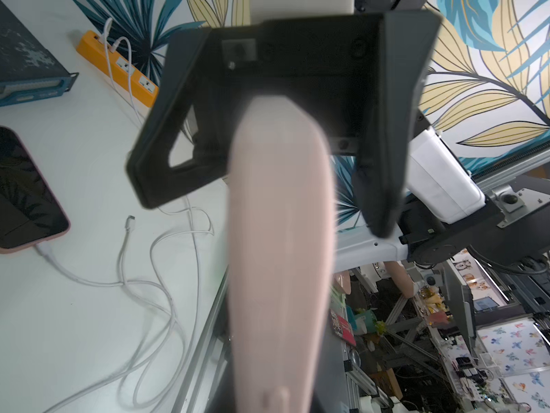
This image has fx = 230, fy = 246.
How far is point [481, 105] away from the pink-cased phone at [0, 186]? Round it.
Around 86 cm, point to point.
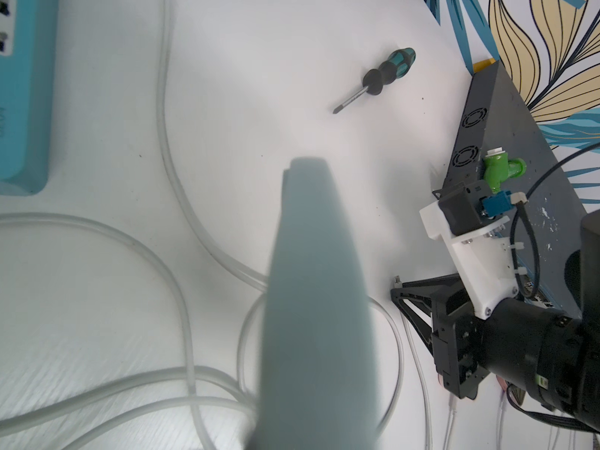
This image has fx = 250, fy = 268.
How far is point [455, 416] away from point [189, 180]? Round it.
Around 40 cm, point to point.
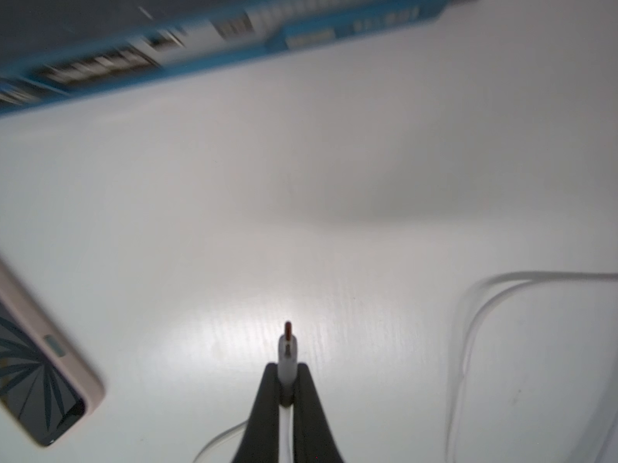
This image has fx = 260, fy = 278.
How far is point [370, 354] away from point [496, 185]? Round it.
Around 12 cm, point to point.
